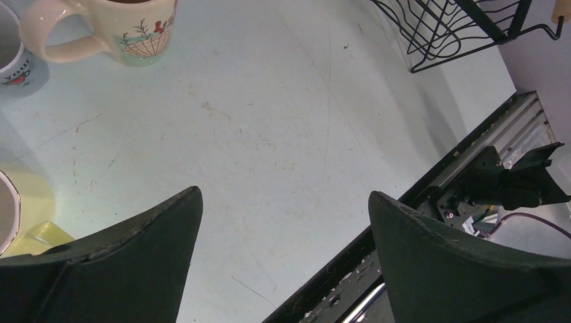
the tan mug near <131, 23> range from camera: 23 cm
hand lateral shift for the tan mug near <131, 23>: Left: 12 cm
